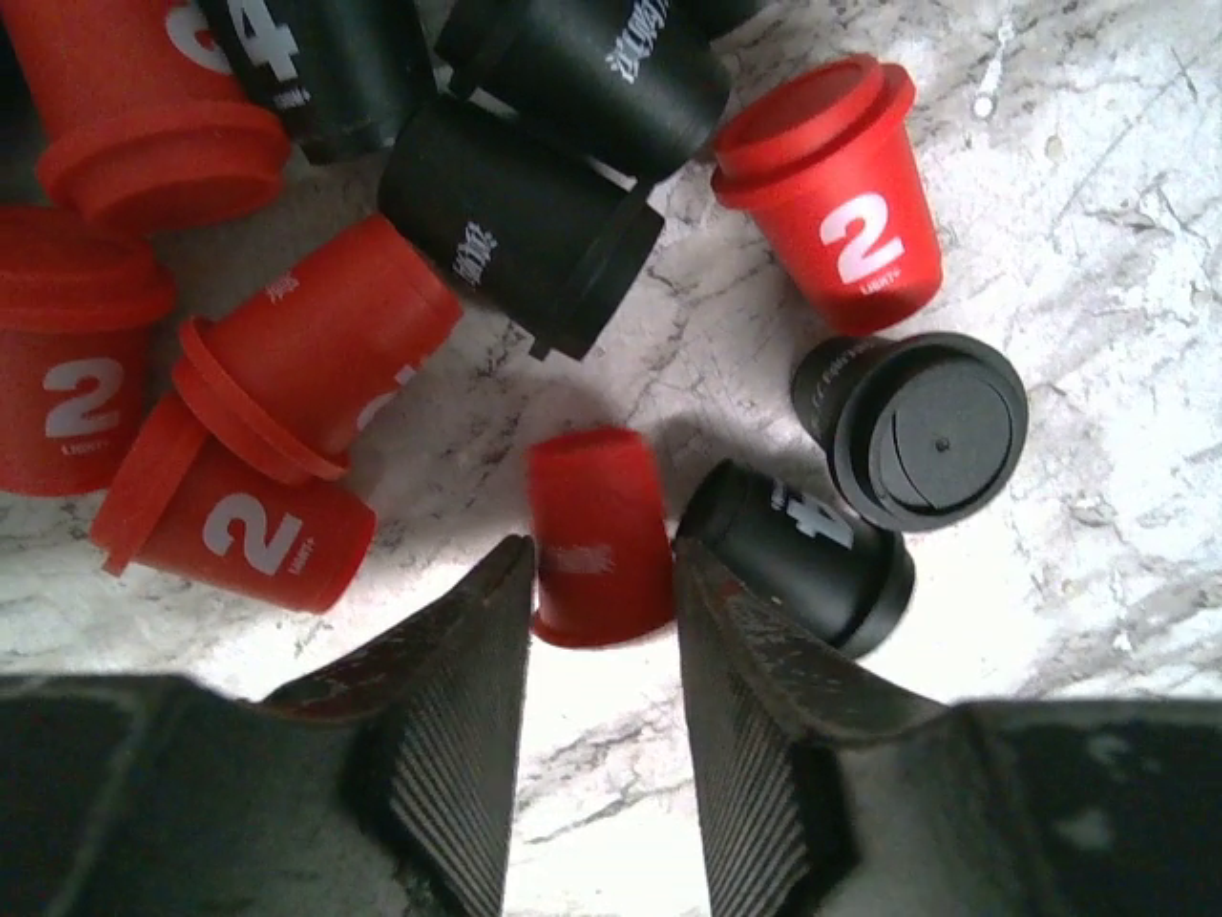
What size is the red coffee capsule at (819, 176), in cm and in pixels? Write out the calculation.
Actual size ≈ 4.6 cm
Endpoints: (803, 76), (844, 332)
Size in pixels = sqrt((844 - 803)^2 + (332 - 76)^2) = 259 px
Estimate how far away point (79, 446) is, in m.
0.126
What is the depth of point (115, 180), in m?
0.108
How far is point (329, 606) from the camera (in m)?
0.143
